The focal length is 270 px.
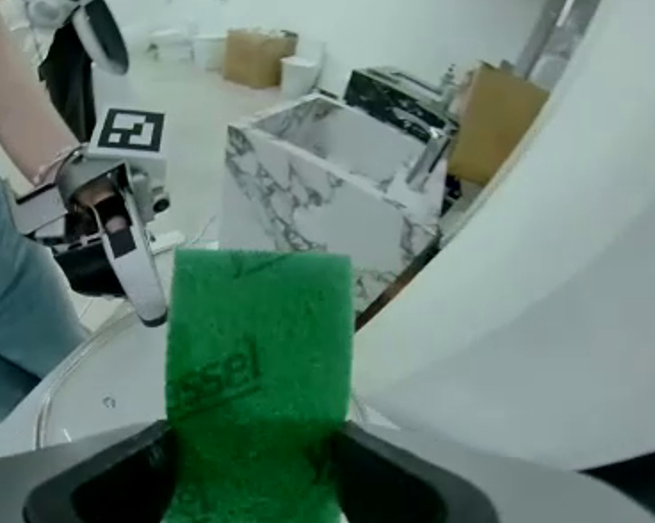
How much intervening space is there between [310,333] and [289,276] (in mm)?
21

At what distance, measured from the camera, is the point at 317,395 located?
8.8cm

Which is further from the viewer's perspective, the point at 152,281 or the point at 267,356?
the point at 152,281

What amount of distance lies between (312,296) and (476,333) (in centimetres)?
15.9

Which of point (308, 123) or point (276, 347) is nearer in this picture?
point (276, 347)

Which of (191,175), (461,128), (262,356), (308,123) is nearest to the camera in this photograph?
(262,356)

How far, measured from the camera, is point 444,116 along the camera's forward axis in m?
1.084

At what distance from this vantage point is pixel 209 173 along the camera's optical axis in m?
1.668

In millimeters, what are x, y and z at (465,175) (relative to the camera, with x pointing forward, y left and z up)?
(1142, -597, 368)

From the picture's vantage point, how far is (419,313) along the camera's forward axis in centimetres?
32.7

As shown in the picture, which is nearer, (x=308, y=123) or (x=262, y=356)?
(x=262, y=356)

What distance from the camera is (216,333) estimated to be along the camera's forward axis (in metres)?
0.083

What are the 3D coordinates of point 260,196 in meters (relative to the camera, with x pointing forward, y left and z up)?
(0.592, 0.146, 0.150)

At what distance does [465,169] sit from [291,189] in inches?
35.94

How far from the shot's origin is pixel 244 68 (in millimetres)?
2828

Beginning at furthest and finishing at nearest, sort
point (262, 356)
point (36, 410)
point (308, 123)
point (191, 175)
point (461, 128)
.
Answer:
point (191, 175)
point (461, 128)
point (308, 123)
point (36, 410)
point (262, 356)

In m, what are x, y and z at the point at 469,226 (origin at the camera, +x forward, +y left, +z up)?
(0.345, -0.181, 0.046)

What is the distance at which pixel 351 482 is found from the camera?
2.91 inches

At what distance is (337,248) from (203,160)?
1.601 metres

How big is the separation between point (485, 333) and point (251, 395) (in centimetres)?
17.5

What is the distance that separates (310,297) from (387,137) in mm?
844

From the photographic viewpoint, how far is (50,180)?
0.501ft

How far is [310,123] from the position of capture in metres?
0.835
